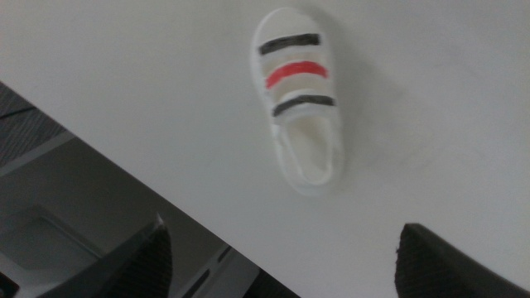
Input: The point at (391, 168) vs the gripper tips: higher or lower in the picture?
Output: In the picture, the point at (391, 168) appears higher than the gripper tips.
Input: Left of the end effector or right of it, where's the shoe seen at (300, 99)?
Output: Right.
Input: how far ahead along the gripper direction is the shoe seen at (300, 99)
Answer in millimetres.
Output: 130 millimetres more.
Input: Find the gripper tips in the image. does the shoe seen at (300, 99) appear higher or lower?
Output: The shoe seen at (300, 99) is higher in the image.
